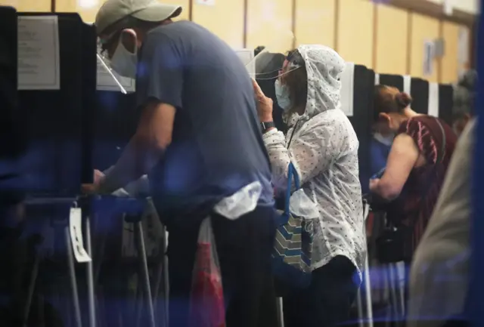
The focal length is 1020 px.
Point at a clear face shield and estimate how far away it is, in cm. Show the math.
Position in the image: (273, 58)
Edge pixels: (257, 80), (292, 32)
Size in the image = sqrt((292 - 257)^2 + (80 - 32)^2) = 59 px
Actual size ≈ 22.6 cm
Distance = focal length * actual size / size in the image = 1020 * 22.6 / 59 = 390.7 cm
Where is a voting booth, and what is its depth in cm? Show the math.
Position in the image: (56, 101)
Edge pixels: (54, 15), (57, 196)
Size in the image = sqrt((57 - 54)^2 + (196 - 15)^2) = 181 px
Actual size ≈ 68.8 cm
Distance = focal length * actual size / size in the image = 1020 * 68.8 / 181 = 387.7 cm
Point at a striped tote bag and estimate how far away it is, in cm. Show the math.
Position in the image: (292, 243)
Edge pixels: (290, 163), (295, 287)
Size in the image = sqrt((295 - 290)^2 + (287 - 163)^2) = 124 px
Actual size ≈ 47.7 cm
Distance = focal length * actual size / size in the image = 1020 * 47.7 / 124 = 392.4 cm
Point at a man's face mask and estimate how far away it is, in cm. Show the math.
Position in the image: (125, 56)
Edge pixels: (124, 76), (127, 29)
Size in the image = sqrt((127 - 124)^2 + (76 - 29)^2) = 47 px
Actual size ≈ 17.6 cm
Distance = focal length * actual size / size in the image = 1020 * 17.6 / 47 = 382.0 cm
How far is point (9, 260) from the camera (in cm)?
390.6
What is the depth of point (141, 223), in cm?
387.0
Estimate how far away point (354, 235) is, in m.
4.011
